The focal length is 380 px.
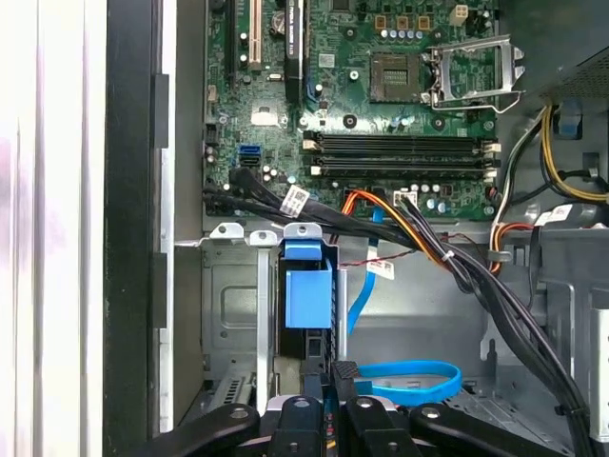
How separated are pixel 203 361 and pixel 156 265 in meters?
0.189

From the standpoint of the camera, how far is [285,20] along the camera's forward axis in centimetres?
24.7

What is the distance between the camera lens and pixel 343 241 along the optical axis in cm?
32.4

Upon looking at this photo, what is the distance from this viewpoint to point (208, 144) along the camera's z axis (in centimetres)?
30.1

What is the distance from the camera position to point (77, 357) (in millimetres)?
325

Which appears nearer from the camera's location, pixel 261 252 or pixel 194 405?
pixel 261 252

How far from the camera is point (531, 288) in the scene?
0.810 feet

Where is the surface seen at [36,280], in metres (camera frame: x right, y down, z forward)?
(-0.231, 0.041, 0.325)

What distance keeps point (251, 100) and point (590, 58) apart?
234mm

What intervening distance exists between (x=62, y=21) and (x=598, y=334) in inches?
17.59

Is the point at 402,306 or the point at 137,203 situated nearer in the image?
the point at 137,203

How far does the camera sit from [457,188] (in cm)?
31.6

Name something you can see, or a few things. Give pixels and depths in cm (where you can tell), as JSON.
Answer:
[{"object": "loose blue cable", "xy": [440, 389]}, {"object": "disk", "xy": [306, 305], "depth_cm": 17.1}]

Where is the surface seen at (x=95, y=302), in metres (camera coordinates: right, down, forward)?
(-0.180, 0.060, 0.326)

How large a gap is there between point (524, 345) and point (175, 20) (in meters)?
0.242

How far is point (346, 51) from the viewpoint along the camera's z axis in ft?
1.035

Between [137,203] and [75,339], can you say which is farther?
[75,339]

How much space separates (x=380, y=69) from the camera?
315 millimetres
